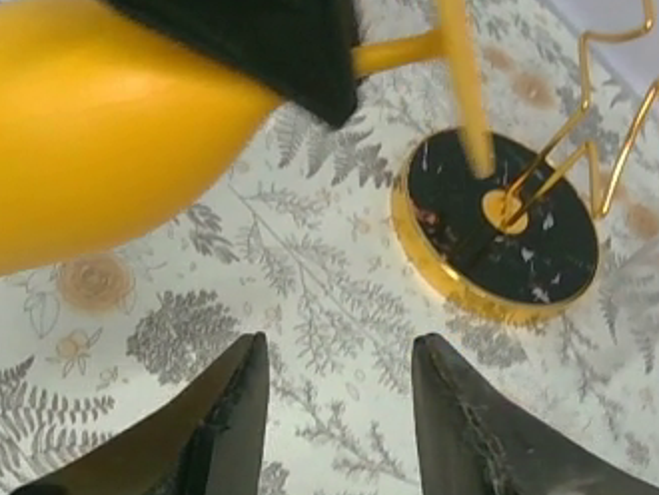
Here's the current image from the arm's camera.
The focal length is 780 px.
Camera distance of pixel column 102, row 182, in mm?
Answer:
Looks like 215 millimetres.
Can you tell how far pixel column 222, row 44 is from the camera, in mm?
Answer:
Its depth is about 201 millimetres.
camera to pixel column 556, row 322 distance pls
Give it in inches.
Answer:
Approximately 20.8 inches.
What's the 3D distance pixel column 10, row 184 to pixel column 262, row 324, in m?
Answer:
About 0.247 metres apart.
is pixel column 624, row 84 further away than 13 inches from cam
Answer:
Yes.
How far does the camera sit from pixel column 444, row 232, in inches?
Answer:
I'd estimate 20.0 inches.
